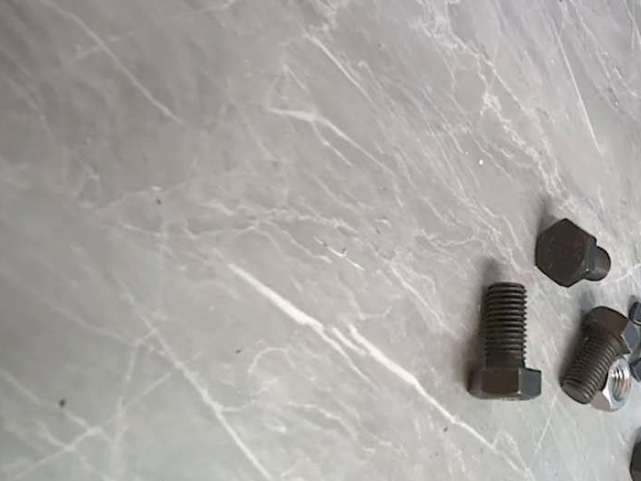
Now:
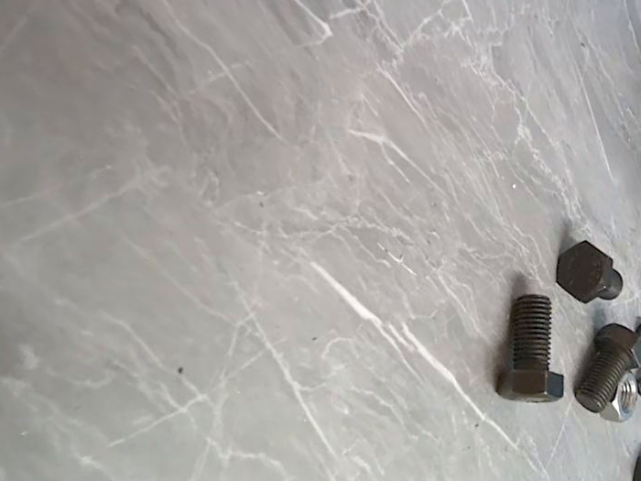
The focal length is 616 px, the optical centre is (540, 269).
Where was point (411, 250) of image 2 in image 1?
[356, 242]
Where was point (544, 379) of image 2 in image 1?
[518, 377]
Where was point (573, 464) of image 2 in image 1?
[561, 459]
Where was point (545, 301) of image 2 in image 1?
[519, 290]
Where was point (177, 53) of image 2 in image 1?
[31, 26]
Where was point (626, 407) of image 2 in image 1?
[619, 394]
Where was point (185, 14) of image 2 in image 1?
out of view
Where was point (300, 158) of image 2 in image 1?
[208, 144]
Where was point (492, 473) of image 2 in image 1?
[465, 479]
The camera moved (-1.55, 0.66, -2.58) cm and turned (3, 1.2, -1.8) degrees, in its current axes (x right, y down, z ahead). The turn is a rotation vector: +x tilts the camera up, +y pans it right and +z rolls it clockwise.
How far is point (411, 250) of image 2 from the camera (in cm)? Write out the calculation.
Match in image 1: (356, 242)
Lens distortion: small
Corrected for the turn = (356, 242) rotated by (-3, -1.2, 1.8) degrees = (343, 268)
Parallax in x = 343 - 411 = -68 px
Pixels from centre = 343 - 540 = -197 px
Depth = (focal length * move right - pixels from centre * move ahead) / parallax = (616 * (-1.55) - (-197) * (-2.58)) / (-68) = (-954.8 - 508.26) / (-68) = -1463.06 / (-68) = 21.5 cm
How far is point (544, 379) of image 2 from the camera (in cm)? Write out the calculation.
Match in image 1: (518, 377)
Lens distortion: small, but non-square pixels can throw off triangulation
Depth ~ 24.1 cm
